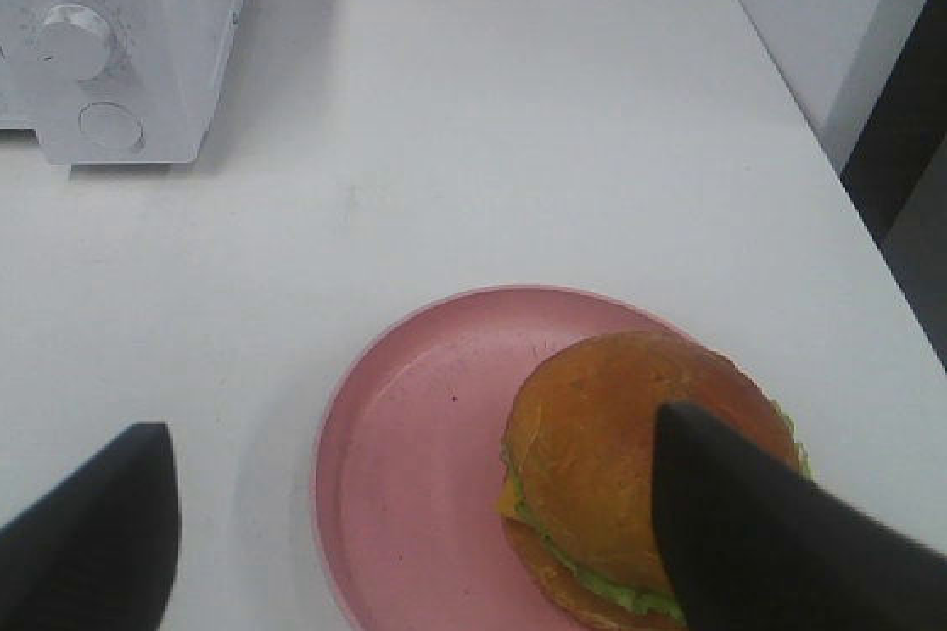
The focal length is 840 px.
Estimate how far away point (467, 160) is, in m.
0.556
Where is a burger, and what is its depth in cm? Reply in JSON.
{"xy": [591, 448], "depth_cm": 29.6}
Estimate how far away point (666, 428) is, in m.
0.117
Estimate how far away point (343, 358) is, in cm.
44.3
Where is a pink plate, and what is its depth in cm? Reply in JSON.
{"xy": [404, 501], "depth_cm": 38.2}
